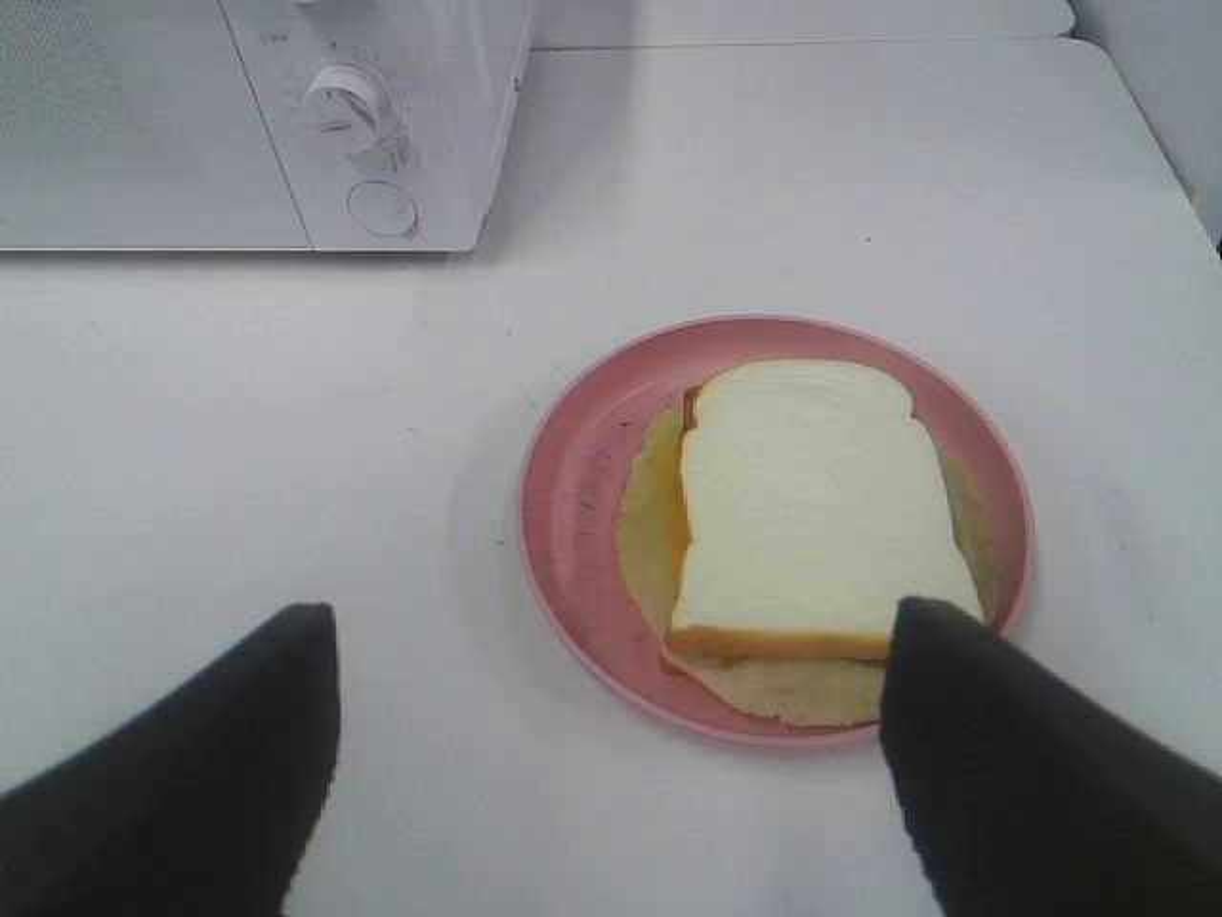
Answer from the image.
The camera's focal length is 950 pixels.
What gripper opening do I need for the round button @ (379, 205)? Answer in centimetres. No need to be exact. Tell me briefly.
I'd put it at 3 centimetres.
